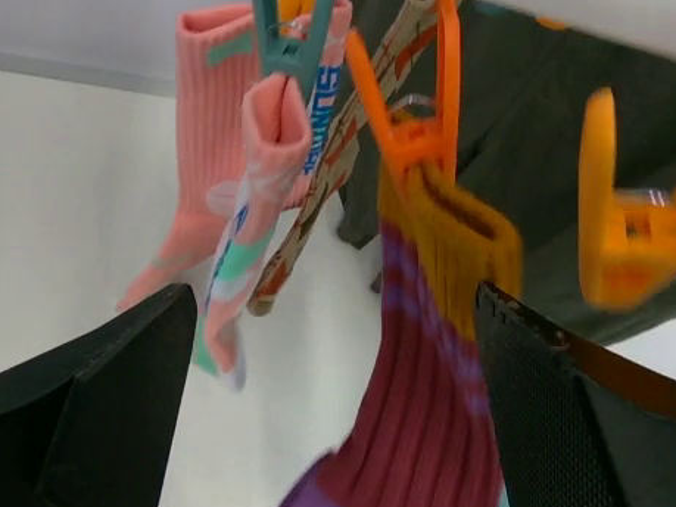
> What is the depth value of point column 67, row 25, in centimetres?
56 cm.
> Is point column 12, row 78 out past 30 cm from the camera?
Yes.
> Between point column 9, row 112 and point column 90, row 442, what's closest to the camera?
Point column 90, row 442.
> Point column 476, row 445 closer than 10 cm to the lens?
No.
